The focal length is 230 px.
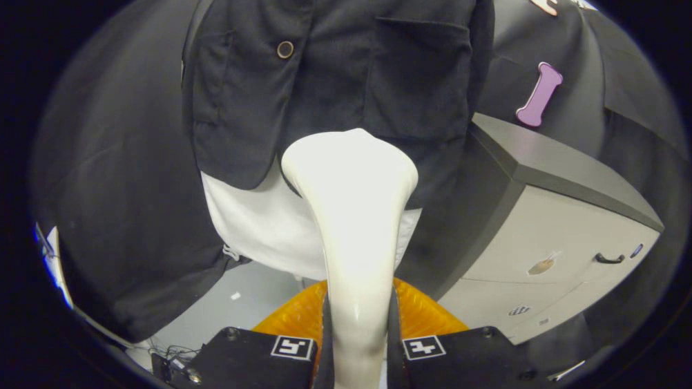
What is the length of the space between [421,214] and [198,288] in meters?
1.370

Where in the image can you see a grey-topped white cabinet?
(558, 229)

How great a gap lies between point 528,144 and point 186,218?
1.249 m

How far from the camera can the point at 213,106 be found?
23.3 cm

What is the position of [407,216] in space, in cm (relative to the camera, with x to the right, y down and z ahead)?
(7.3, 3.1, 26.4)

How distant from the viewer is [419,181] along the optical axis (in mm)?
241

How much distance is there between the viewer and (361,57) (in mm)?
186

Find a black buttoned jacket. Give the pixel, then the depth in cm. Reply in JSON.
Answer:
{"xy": [330, 57], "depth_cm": 19.0}

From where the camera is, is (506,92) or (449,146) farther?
(506,92)

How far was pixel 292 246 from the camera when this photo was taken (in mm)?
314

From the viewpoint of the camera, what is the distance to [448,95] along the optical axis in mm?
188

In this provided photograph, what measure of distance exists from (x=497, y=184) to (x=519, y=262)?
0.116 m

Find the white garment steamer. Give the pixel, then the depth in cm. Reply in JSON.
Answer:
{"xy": [351, 215], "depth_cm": 12.6}

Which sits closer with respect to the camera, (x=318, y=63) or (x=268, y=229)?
(x=318, y=63)

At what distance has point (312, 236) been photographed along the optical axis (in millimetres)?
299

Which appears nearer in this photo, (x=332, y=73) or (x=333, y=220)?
(x=333, y=220)

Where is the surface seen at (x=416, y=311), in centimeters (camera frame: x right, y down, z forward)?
(3.4, 6.7, 9.5)

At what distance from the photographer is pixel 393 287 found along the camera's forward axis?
0.390ft

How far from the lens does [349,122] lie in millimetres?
222

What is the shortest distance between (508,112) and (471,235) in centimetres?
64.5
